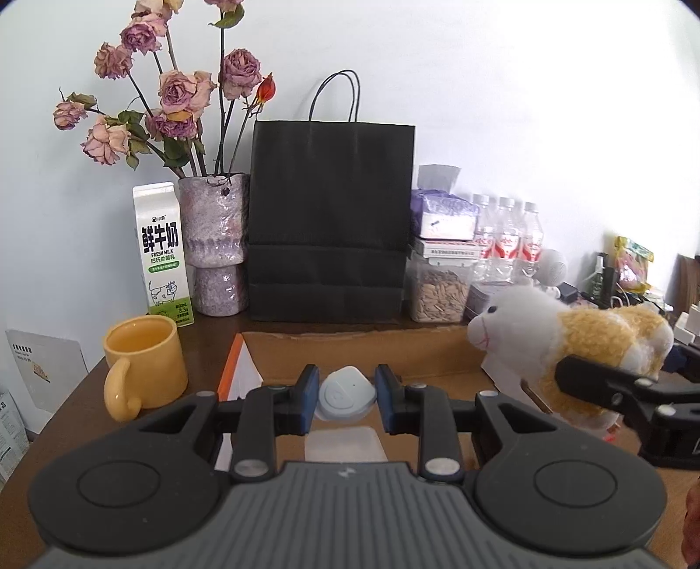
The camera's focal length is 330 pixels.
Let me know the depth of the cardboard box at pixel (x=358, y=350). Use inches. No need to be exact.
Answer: approx. 15 in
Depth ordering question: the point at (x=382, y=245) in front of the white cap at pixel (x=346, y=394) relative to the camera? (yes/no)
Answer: no
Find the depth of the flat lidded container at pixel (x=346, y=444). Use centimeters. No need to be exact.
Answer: approx. 24 cm
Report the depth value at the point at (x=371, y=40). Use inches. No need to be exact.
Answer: approx. 19 in
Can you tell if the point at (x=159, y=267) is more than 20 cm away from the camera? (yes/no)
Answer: yes
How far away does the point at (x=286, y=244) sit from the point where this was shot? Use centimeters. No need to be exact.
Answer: approx. 51 cm
